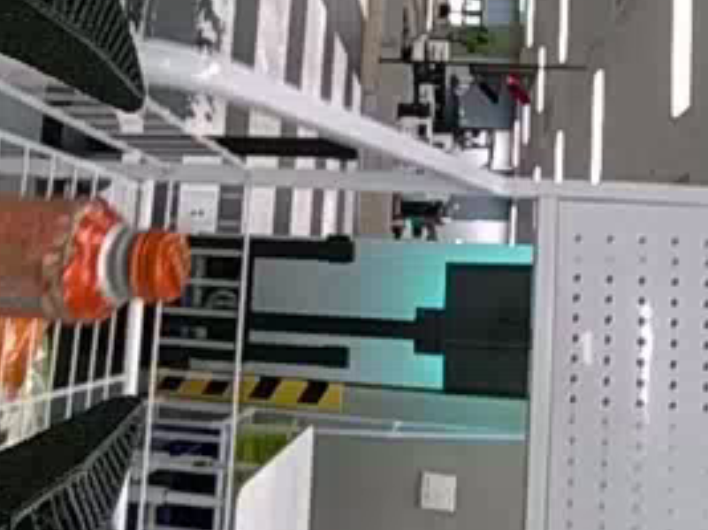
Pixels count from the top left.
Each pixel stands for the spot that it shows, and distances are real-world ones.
Q1. Find the distance between the spot at pixel (603,457) and the spot at pixel (510,348).
A1. roughly 0.92 metres

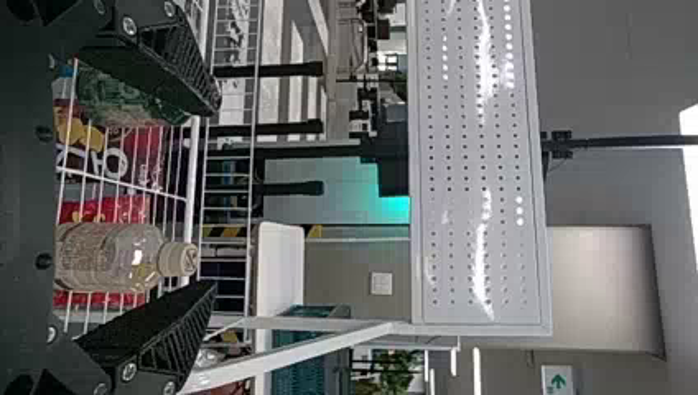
Q2. Find the distance between the spot at pixel (596,51) and the spot at pixel (338,246).
A2. roughly 2.44 metres

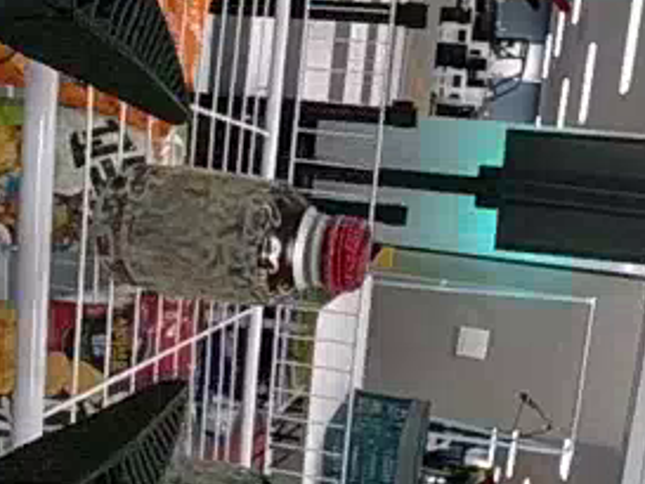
Q3. Find the distance between the spot at pixel (414,138) and the spot at pixel (409,409).
A3. roughly 1.15 metres

